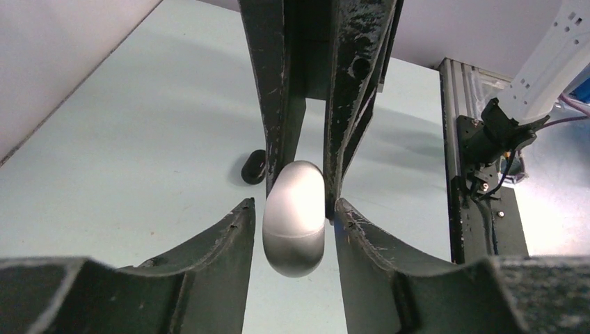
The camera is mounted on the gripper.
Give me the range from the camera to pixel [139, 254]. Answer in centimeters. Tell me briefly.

In camera coordinates, pixel [139, 254] has a depth of 40.7 centimeters.

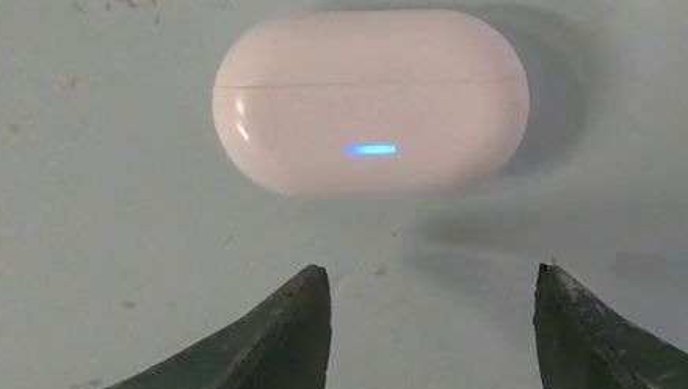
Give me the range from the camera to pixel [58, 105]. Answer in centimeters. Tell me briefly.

In camera coordinates, pixel [58, 105] has a depth of 16.7 centimeters.

